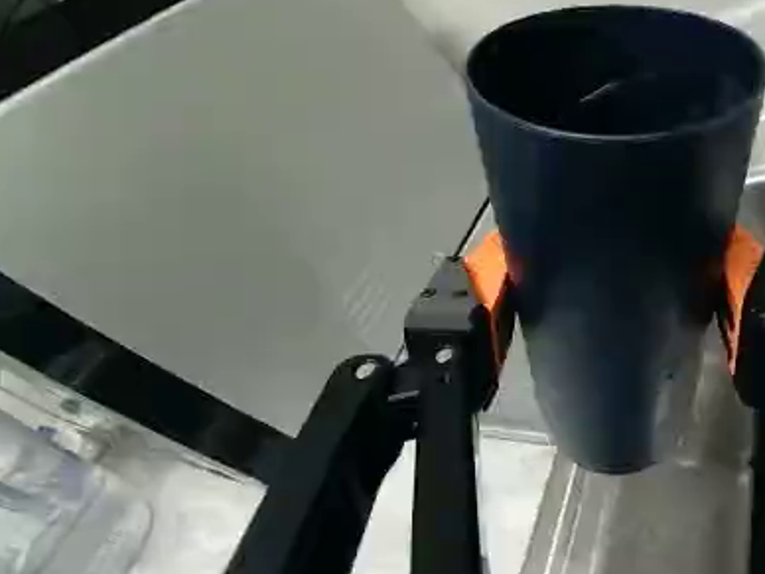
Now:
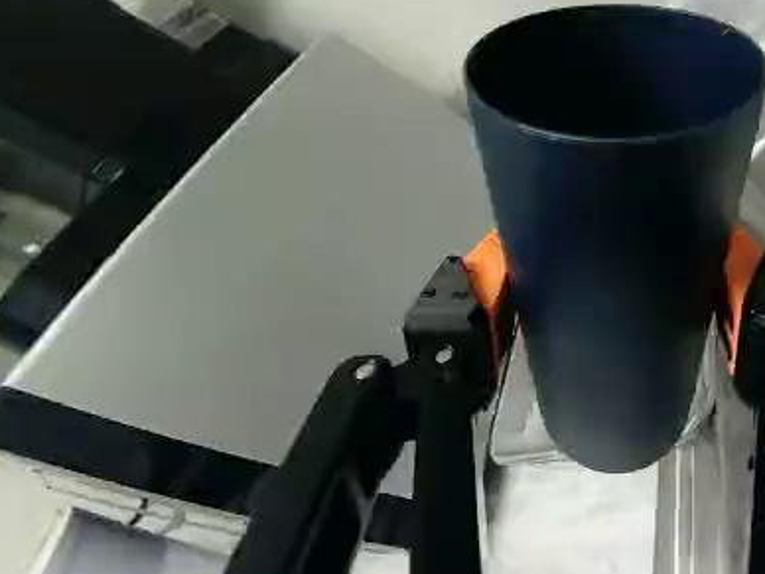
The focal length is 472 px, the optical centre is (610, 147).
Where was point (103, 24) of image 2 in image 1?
out of view
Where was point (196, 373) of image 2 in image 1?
[89, 240]
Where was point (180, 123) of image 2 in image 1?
out of view
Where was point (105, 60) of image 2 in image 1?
out of view
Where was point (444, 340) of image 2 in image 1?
on the gripper
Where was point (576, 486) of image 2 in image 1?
hidden
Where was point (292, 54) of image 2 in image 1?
out of view
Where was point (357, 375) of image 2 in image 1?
on the gripper
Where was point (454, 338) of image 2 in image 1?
on the gripper
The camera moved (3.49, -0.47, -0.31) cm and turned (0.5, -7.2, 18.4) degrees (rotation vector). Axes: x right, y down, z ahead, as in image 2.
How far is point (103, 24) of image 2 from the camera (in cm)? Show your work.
Same point in image 1: out of view, so can't triangulate
Estimated depth ≈ 36.4 cm
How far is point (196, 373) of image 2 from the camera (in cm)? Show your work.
Same point in image 1: (89, 240)
Lens distortion: too large to triangulate
Estimated depth ≈ 29.1 cm
